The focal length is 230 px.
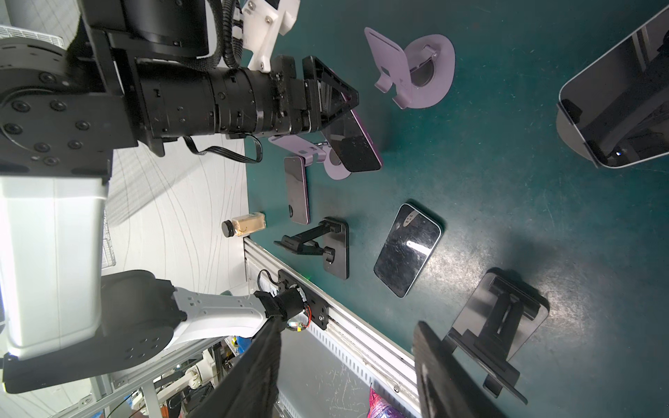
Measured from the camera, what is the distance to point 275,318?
500mm

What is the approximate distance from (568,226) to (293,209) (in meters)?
0.482

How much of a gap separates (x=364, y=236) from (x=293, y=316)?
1.075ft

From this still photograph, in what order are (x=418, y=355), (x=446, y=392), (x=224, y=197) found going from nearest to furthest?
1. (x=446, y=392)
2. (x=418, y=355)
3. (x=224, y=197)

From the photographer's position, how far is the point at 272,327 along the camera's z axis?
92 millimetres

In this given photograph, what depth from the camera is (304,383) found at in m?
0.676

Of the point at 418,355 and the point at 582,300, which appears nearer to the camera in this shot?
the point at 418,355

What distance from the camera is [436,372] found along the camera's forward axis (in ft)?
0.250

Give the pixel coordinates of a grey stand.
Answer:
(570, 137)

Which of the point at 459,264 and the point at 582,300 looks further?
the point at 459,264

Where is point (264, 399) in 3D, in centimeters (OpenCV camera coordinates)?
(-2.8, 6.5, 8.4)

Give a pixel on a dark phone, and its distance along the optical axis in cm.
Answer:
[615, 101], 17.1 cm

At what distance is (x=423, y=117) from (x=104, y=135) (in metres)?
0.336

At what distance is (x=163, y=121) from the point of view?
0.183 m

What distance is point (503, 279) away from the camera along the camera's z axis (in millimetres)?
288

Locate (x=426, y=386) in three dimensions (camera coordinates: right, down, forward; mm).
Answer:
(31, 63, 86)

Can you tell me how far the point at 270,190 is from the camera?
64.5cm

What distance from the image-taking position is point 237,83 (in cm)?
20.5

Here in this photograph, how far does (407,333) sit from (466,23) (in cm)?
43.2
